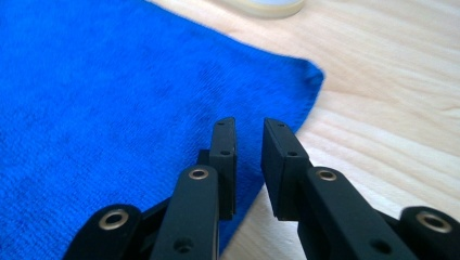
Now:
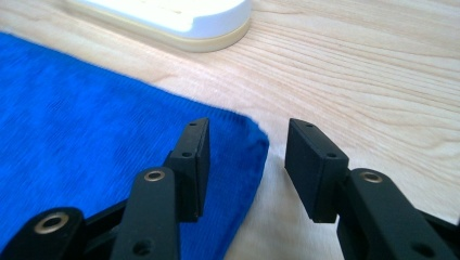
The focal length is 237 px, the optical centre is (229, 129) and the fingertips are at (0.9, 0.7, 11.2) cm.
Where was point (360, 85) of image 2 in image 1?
[391, 61]
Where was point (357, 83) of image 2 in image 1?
[389, 60]
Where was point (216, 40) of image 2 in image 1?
[277, 9]
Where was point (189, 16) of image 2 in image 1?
out of view
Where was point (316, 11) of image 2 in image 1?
[360, 2]
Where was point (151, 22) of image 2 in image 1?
out of view
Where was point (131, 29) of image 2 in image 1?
out of view
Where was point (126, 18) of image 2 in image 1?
out of view
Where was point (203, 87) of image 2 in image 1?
[264, 43]
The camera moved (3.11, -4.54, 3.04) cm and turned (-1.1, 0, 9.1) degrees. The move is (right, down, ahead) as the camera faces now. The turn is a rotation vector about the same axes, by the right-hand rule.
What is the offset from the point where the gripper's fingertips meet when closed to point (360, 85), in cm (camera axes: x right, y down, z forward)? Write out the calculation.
In image 1: (391, 61)
Lens distortion: small
With the camera's turn undone = (391, 61) rotated by (1.1, 0, -9.1) degrees = (379, 31)
Disparity in y = 31 − 85 = -54 px
Pixels from centre = 31 − 129 = -98 px
Depth = (focal length × move down − pixels from centre × move ahead) ÷ disparity = (237 × (-4.54) − (-98) × 3.04) ÷ (-54) = (-1075.98 − (-297.92)) ÷ (-54) = -778.06 ÷ (-54) = 14.4 cm
Right of the camera = (x − centre x) × depth ÷ focal length = (360 − 229) × 14.4 ÷ 237 = 8.0 cm
Down from the camera = (y − centre y) × depth ÷ focal length = (85 − 129) × 14.4 ÷ 237 = -2.7 cm
Offset = (right, down, depth) − fingertips = (8.0, -2.7, 14.4) − (0.9, 0.7, 11.2) = (7.1, -3.4, 3.2) cm
Between the fingers? no
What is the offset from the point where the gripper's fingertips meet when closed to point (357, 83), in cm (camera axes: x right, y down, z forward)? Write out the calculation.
In image 1: (389, 60)
Lens distortion: small
With the camera's turn undone = (389, 60) rotated by (1.1, 0, -9.1) degrees = (377, 30)
Disparity in y = 30 − 83 = -53 px
Pixels from centre = 30 − 129 = -99 px
Depth = (focal length × move down − pixels from centre × move ahead) ÷ disparity = (237 × (-4.54) − (-99) × 3.04) ÷ (-53) = (-1075.98 − (-300.96)) ÷ (-53) = -775.02 ÷ (-53) = 14.6 cm
Right of the camera = (x − centre x) × depth ÷ focal length = (357 − 229) × 14.6 ÷ 237 = 7.9 cm
Down from the camera = (y − centre y) × depth ÷ focal length = (83 − 129) × 14.6 ÷ 237 = -2.8 cm
Offset = (right, down, depth) − fingertips = (7.9, -2.8, 14.6) − (0.9, 0.7, 11.2) = (7.0, -3.5, 3.4) cm
Between the fingers? no
